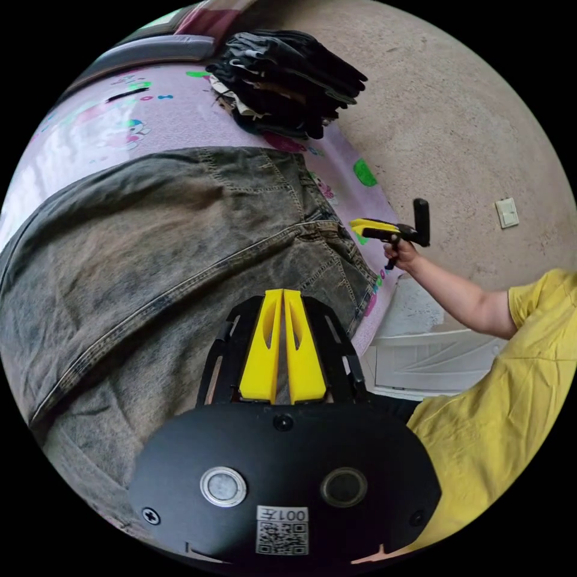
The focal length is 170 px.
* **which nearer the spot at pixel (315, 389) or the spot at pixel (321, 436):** The spot at pixel (321, 436).
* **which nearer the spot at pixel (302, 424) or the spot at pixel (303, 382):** The spot at pixel (302, 424).
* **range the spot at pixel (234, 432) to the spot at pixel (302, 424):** 2.2 cm.
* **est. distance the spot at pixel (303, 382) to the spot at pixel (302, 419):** 2.0 cm.
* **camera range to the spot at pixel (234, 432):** 4.2 cm.
